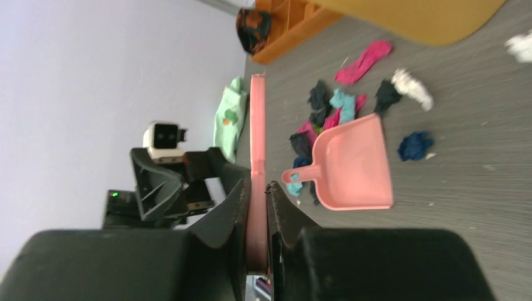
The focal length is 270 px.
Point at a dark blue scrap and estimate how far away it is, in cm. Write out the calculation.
Location: (414, 144)
Opposite edges: (409, 135), (421, 158)
Size in the image = sqrt((421 - 409)^2 + (158 - 135)^2) = 26 px
Real size: about 3.3 cm
Depth = focal length * real size / size in the image = 270 * 3.3 / 26 = 34.3 cm
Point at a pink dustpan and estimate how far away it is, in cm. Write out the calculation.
Location: (348, 170)
Opposite edges: (328, 130), (341, 210)
Size in the image = sqrt((341 - 328)^2 + (210 - 130)^2) = 81 px
Real size: about 13.8 cm
Depth = focal length * real size / size in the image = 270 * 13.8 / 81 = 46.0 cm
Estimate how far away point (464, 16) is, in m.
0.311
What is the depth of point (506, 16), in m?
0.299
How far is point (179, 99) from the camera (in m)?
0.846
